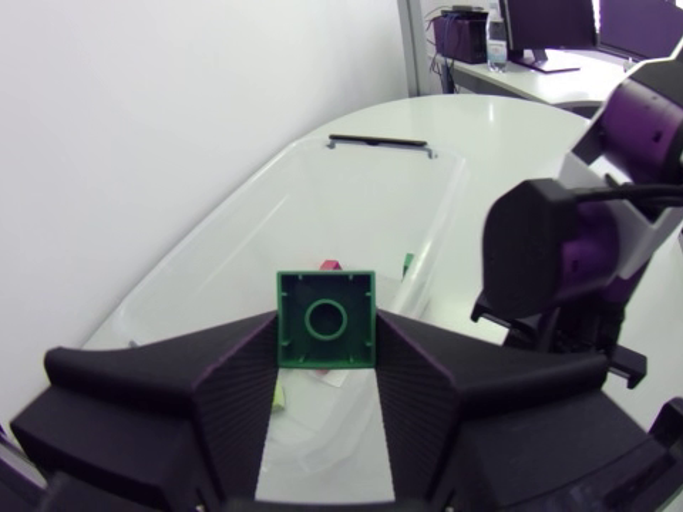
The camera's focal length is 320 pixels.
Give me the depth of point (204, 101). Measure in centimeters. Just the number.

52.0

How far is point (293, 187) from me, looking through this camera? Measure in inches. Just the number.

13.4

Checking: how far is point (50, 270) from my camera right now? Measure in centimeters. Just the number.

34.1

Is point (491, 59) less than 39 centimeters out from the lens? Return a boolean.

False

